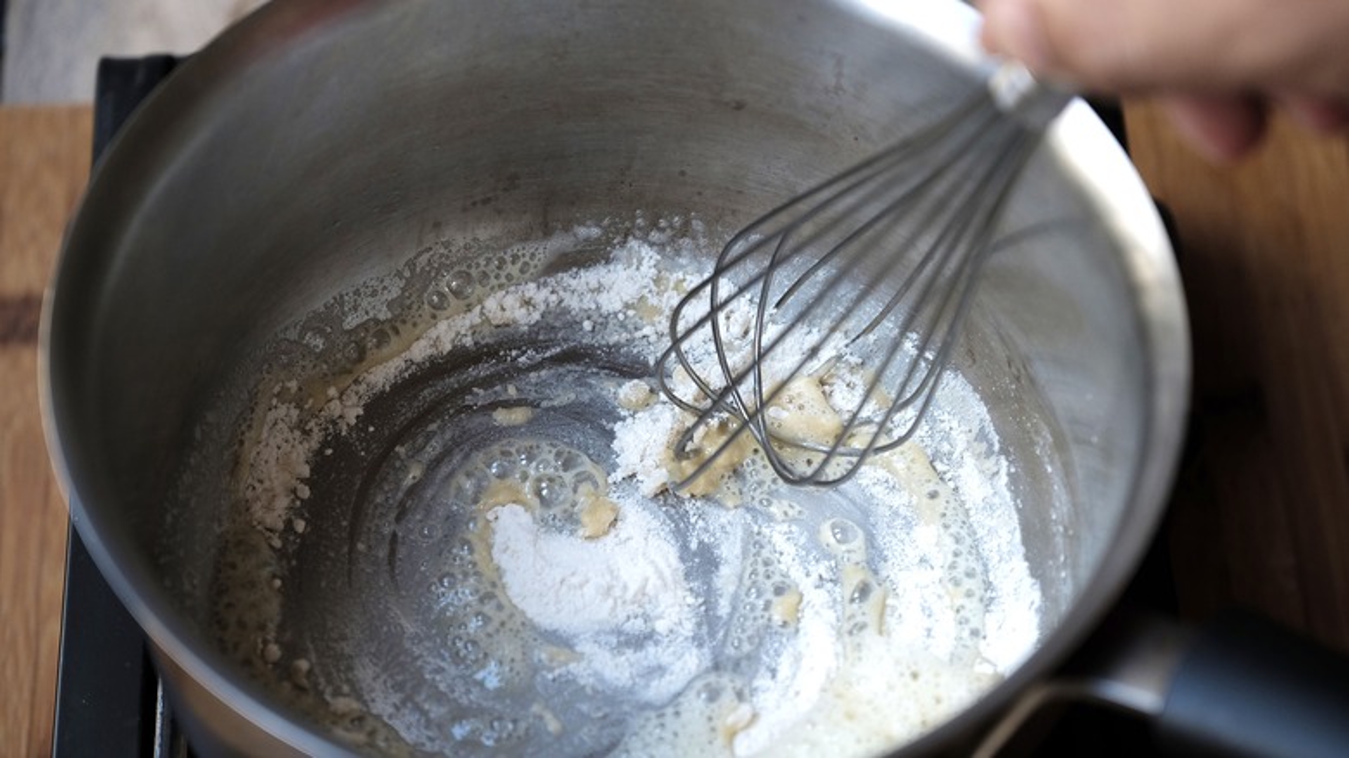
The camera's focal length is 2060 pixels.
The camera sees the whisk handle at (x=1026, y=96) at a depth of 319 mm.
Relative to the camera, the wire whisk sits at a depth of 391 mm.
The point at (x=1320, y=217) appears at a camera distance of 380 mm.
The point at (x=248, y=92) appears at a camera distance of 337 mm.
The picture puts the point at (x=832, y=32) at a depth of 350 mm.
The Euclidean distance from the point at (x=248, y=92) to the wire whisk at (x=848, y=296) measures 120 mm.
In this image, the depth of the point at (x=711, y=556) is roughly 373 mm.
